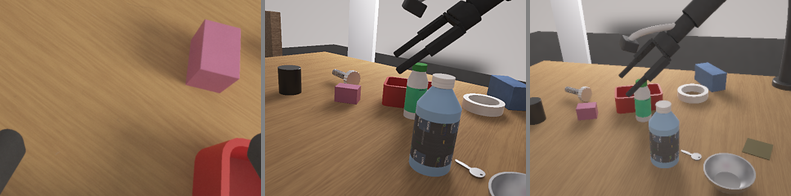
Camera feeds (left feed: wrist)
Depth to the block @ <214, 57>, please.
Options: 66.4in | 8.1in | 16.3in | 32.9in
8.1in
Is pixel <83, 175> or pixel <71, 54> the nearer one?
Options: pixel <71, 54> | pixel <83, 175>
pixel <83, 175>
Need depth of pixel <108, 157> from the camera.
Options: 30.3in | 15.6in | 59.1in | 8.0in
8.0in
I'm checking: pixel <215, 64> further than 11in from the camera?
Options: No | Yes
No
Is pixel <139, 192> nearer to the camera than pixel <248, 89>, or the other way round?
Options: pixel <139, 192> | pixel <248, 89>
pixel <139, 192>
Depth estimate for pixel <187, 13>, please.
Options: 44.1in | 90.9in | 10.4in | 21.4in
10.4in
What is the distance between the block @ <214, 57> and pixel <248, 89>, measured point to point?
Options: 10.1in | 1.3in | 2.5in | 5.1in
2.5in
